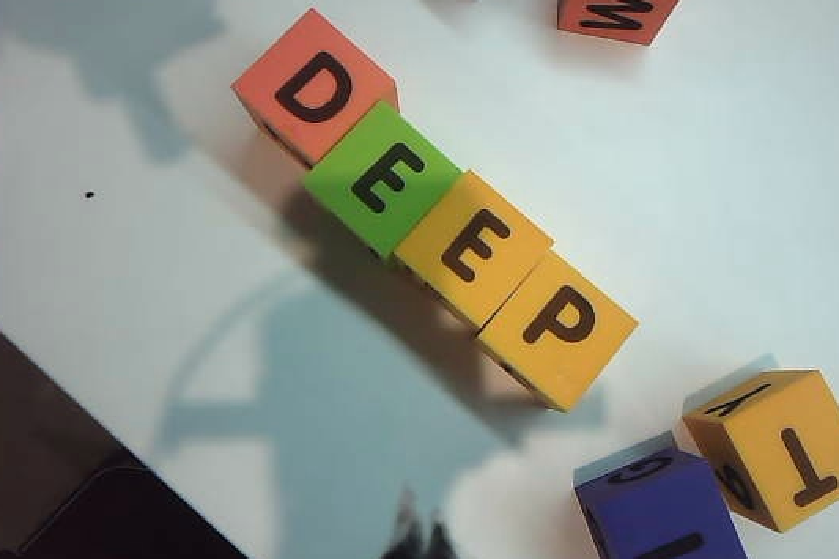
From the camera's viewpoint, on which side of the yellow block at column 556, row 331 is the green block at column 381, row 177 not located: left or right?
right
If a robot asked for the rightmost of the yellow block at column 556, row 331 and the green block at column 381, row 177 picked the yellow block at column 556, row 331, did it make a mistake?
no
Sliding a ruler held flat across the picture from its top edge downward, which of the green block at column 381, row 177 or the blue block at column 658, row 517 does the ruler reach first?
the green block
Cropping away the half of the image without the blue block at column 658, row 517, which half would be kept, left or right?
right
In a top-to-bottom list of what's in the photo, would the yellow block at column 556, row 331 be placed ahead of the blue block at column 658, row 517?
yes
